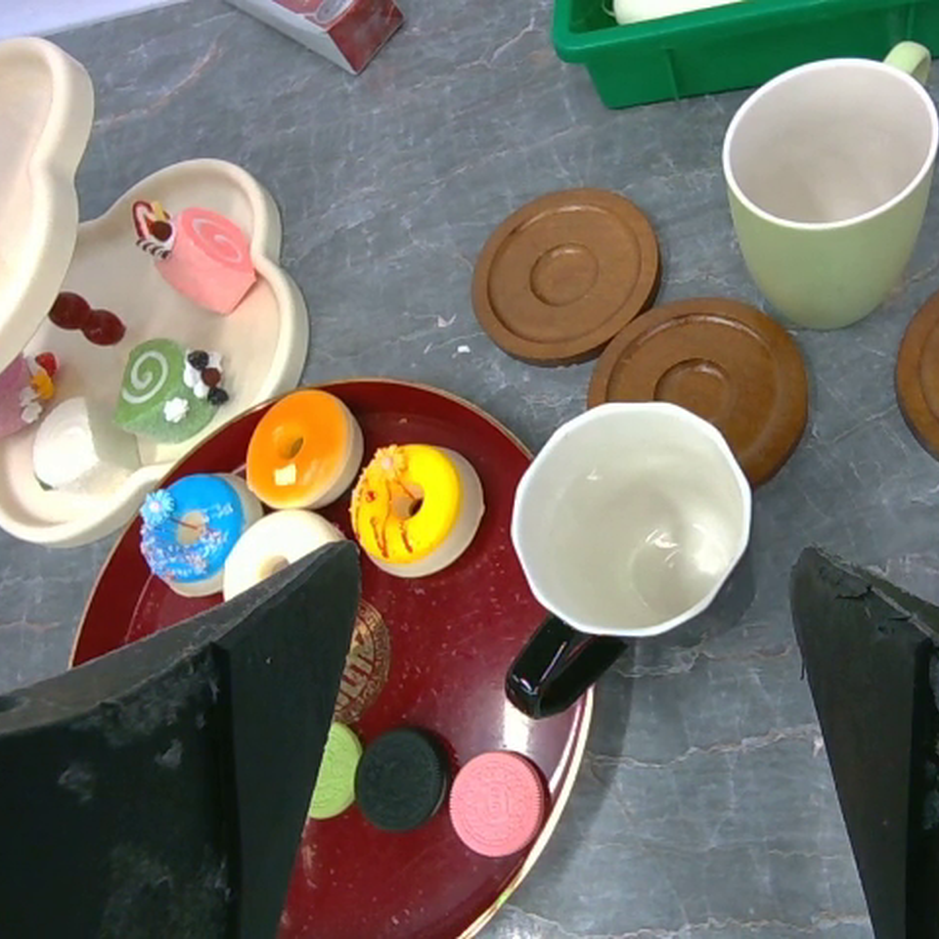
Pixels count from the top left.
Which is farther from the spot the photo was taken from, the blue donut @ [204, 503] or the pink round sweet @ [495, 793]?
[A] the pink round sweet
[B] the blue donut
[B] the blue donut

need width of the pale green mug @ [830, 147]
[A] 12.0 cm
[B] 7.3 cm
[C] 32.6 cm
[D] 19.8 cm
[B] 7.3 cm

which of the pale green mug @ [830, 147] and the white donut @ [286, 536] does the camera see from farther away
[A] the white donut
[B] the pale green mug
[A] the white donut

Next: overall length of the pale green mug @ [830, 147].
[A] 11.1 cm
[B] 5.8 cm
[A] 11.1 cm

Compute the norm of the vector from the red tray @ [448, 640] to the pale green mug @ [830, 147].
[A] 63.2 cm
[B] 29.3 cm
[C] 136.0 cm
[B] 29.3 cm

